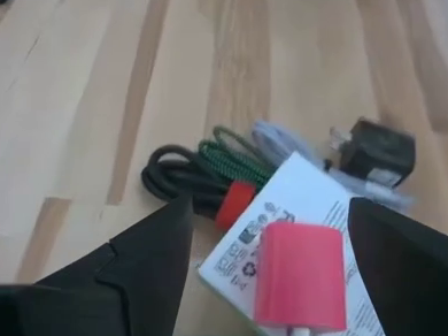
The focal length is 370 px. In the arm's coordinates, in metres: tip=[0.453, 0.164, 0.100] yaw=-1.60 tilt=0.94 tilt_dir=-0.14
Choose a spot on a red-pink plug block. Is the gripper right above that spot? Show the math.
Red-pink plug block: pixel (300, 285)
Going straight down, the gripper lands at: (235, 273)
Offset right in the image ~ 0.020 m
Offset up in the image ~ -0.011 m
Image right, in the arm's axes = (cos(yaw), sin(yaw)) = (cos(-1.60), sin(-1.60)) = (-0.029, -1.000)
Image up, in the arm's axes = (-sin(yaw), cos(yaw)) = (1.000, -0.029)
Move = offset right * image right + offset up * image up = 0.020 * (-0.029, -1.000) + (-0.011) * (1.000, -0.029) = (-0.012, -0.020) m
New position = tip + move = (0.453, 0.164) + (-0.012, -0.020) = (0.441, 0.144) m
Length of the move = sqrt((-0.012)**2 + (-0.020)**2) = 0.023 m
Lined up (within 0.02 m)? 0.023 >= 0.02, so no
